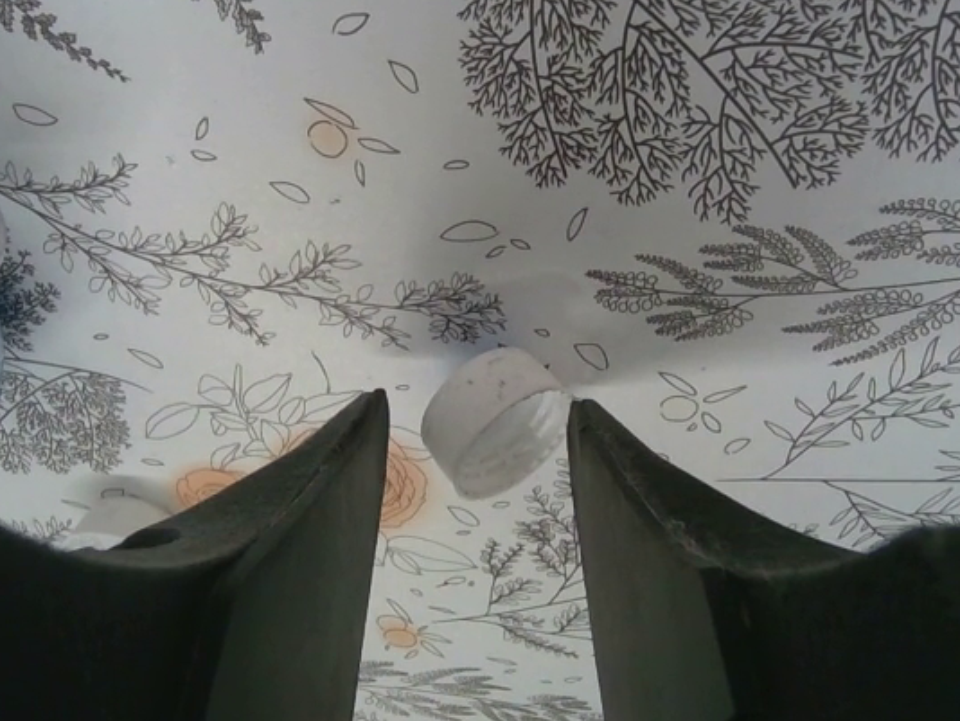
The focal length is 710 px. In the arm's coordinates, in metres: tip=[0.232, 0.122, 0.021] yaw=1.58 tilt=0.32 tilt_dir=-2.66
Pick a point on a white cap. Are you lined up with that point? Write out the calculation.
White cap: pixel (497, 416)
Spot straight below the gripper: (475, 409)
Error right in the picture ≈ 0.006 m
Error up in the picture ≈ 0.005 m
Picture right, in the arm's axes = (cos(yaw), sin(yaw)) = (cos(1.58), sin(1.58)) = (-0.009, 1.000)
Picture up, in the arm's axes = (-sin(yaw), cos(yaw)) = (-1.000, -0.009)
Move = error right × picture right + error up × picture up = 0.006 × (-0.009, 1.000) + 0.005 × (-1.000, -0.009) = (-0.005, 0.006) m
New position = tip + move = (0.232, 0.122) + (-0.005, 0.006) = (0.227, 0.128) m
Distance to move = √((-0.005)² + 0.006²) = 0.008 m
Lined up (within 0.02 m)? 0.008 < 0.02, so yes
